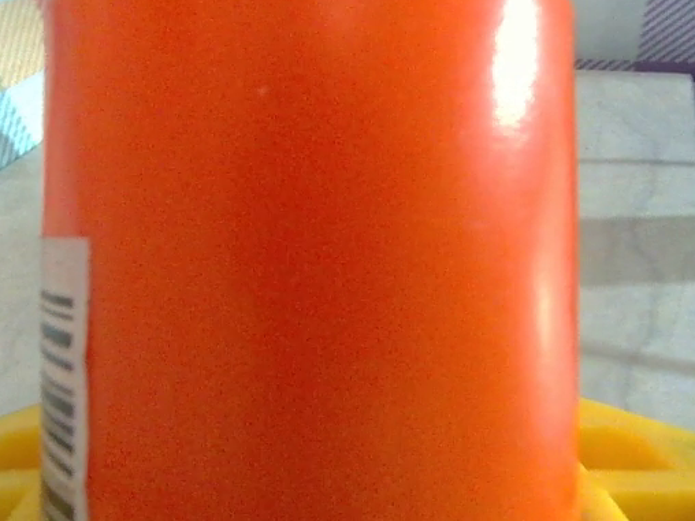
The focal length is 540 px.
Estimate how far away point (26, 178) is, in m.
0.611
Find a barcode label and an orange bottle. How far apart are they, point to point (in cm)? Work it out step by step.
Barcode label: pixel (66, 256), depth: about 5.3 cm
Orange bottle: pixel (309, 291), depth: about 4.6 cm
Offset across the image: about 2.4 cm
Depth offset = 5.3 - 4.6 = 0.7 cm
Total distance = sqrt(offset across the image^2 + depth offset^2) = sqrt(2.4^2 + 0.7^2) = 2.5 cm
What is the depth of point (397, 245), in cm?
4.6
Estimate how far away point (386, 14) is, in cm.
4.6
